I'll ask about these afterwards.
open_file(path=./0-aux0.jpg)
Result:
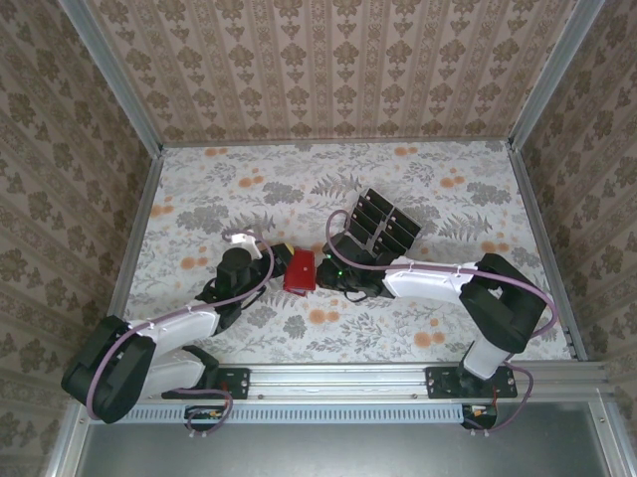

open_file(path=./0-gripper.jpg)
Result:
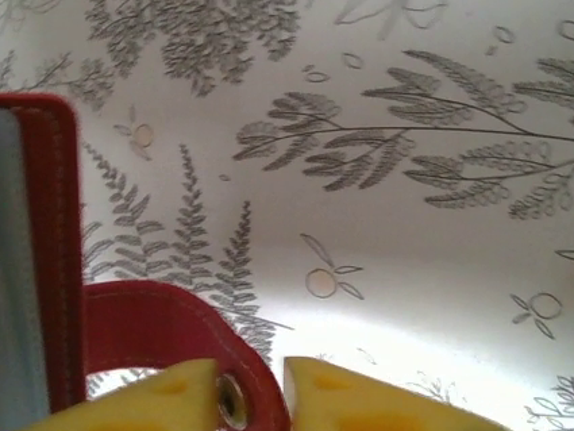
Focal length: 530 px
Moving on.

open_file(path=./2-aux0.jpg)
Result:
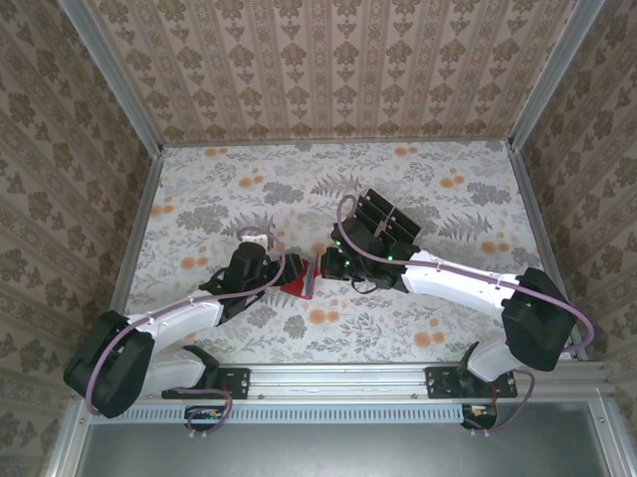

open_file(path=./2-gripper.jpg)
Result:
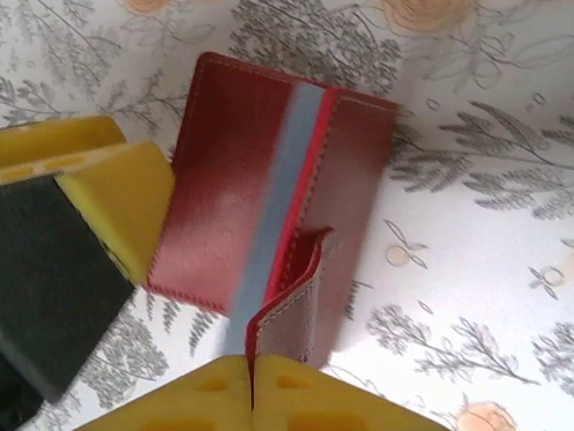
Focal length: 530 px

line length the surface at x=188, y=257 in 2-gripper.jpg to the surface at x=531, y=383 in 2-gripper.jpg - 122 millimeters
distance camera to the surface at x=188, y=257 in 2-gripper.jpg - 167 millimeters
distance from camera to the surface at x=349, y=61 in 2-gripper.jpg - 212 millimeters
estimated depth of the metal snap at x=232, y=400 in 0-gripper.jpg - 93 millimeters
